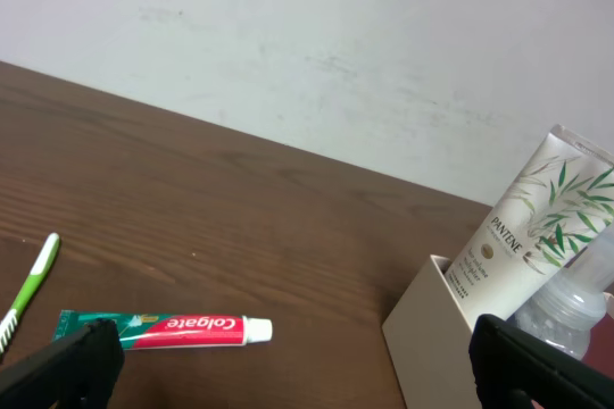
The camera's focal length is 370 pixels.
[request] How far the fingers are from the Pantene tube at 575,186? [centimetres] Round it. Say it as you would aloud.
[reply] Twenty-one centimetres.
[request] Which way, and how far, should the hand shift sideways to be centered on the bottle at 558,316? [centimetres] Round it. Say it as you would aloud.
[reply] Right by eighteen centimetres.
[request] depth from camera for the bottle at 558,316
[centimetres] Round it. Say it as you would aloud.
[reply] Twenty-four centimetres.
